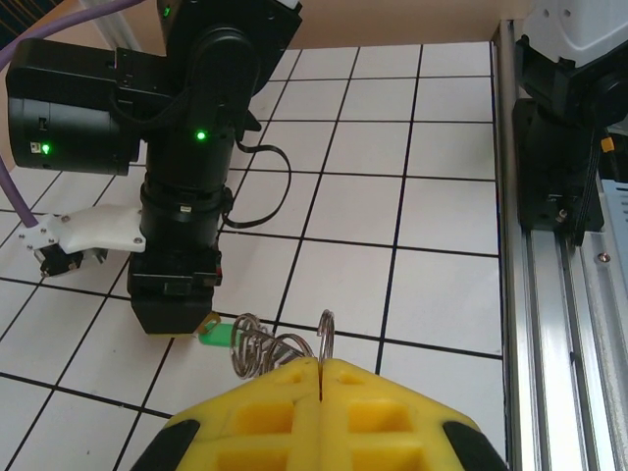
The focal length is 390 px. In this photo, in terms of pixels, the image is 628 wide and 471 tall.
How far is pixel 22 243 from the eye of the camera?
0.500 m

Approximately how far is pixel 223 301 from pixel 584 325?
0.327 m

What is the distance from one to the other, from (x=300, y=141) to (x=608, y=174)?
0.355 metres

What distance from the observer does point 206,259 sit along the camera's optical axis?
0.292 meters

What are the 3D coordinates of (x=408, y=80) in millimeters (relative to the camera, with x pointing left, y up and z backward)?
(-140, 227, -560)

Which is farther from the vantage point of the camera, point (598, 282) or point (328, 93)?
point (328, 93)

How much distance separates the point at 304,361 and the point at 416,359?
0.268 metres

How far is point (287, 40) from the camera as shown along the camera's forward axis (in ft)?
0.683

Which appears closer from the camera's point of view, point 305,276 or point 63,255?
point 63,255

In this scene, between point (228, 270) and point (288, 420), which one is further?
point (228, 270)

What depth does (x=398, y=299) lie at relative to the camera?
14.29 inches

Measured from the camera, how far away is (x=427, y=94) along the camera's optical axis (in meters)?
0.534

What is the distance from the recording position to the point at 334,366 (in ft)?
0.278

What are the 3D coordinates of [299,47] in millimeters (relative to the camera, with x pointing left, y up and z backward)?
(23, 357, -726)

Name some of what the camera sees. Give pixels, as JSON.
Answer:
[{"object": "keyring", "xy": [257, 345]}]

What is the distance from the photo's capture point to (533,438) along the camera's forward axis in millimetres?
281

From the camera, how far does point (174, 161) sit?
238mm

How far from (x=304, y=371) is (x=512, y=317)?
309mm
